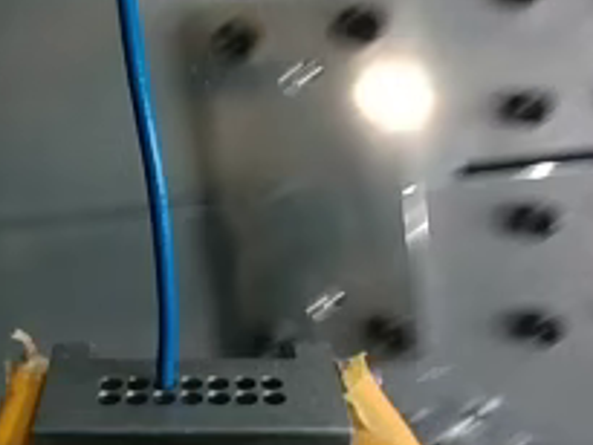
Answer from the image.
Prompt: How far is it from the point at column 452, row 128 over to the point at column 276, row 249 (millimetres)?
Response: The 3D distance between the point at column 452, row 128 and the point at column 276, row 249 comes to 55 millimetres.

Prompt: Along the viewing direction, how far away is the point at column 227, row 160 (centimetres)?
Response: The camera is separated from the point at column 227, row 160 by 21.9 centimetres.

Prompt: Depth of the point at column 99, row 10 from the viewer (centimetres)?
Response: Measured from the camera, the point at column 99, row 10 is 21.0 centimetres away.

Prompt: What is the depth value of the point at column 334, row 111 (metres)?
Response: The depth of the point at column 334, row 111 is 0.223 metres.

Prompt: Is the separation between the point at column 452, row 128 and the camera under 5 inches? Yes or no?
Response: No

